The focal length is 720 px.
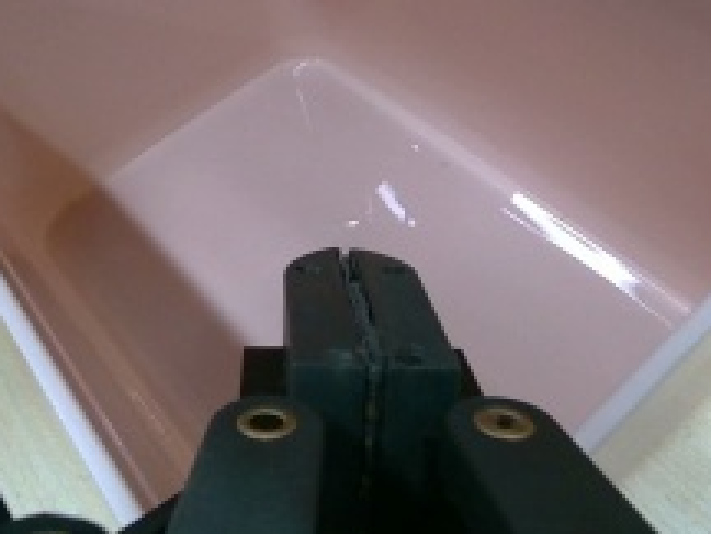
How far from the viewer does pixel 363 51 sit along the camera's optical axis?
0.947ft

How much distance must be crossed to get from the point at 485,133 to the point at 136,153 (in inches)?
5.43

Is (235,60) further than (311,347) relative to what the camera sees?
Yes

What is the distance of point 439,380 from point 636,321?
0.167m

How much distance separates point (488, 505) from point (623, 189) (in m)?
0.179

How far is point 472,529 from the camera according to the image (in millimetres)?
64

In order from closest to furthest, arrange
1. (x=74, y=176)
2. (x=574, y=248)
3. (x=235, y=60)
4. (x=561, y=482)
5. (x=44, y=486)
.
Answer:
(x=561, y=482), (x=44, y=486), (x=574, y=248), (x=74, y=176), (x=235, y=60)

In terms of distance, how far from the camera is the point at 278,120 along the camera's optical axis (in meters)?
0.292

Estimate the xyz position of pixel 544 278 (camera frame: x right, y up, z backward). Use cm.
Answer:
(6.0, -0.4, -23.8)

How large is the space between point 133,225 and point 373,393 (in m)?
0.210

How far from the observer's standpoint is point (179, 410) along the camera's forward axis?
8.83 inches

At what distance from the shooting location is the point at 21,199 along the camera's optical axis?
0.836ft

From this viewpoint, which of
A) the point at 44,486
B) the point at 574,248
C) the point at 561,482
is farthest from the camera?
the point at 574,248

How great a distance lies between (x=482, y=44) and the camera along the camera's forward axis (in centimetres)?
23.2

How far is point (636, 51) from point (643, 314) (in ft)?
0.267

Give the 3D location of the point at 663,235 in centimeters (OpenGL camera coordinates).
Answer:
(9.0, 0.9, -22.0)

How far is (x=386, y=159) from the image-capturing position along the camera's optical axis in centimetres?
27.4

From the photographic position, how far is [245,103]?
0.982ft

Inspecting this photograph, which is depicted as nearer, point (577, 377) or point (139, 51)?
point (577, 377)

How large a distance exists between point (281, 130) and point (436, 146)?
6.3 cm

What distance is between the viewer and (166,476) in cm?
20.6

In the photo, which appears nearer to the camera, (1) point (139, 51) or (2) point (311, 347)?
(2) point (311, 347)

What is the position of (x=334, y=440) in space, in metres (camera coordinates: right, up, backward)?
(-0.003, -0.019, -0.080)
